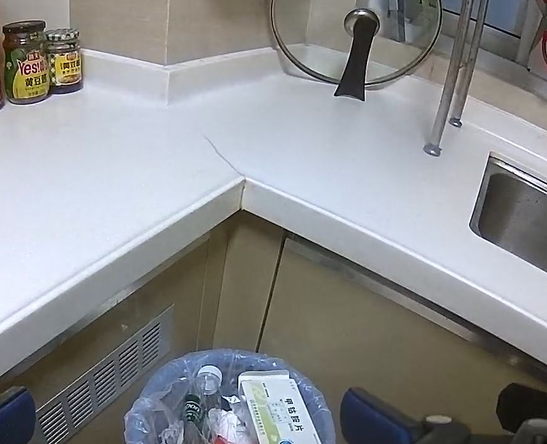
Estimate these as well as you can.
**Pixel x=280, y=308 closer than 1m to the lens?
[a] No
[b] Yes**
[b] Yes

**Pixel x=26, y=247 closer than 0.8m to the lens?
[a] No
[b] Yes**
[b] Yes

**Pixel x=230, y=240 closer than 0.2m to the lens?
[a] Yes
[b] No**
[b] No

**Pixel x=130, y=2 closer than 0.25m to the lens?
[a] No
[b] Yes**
[a] No

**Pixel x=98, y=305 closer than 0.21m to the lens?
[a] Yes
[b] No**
[b] No

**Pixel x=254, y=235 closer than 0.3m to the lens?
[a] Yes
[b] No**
[b] No

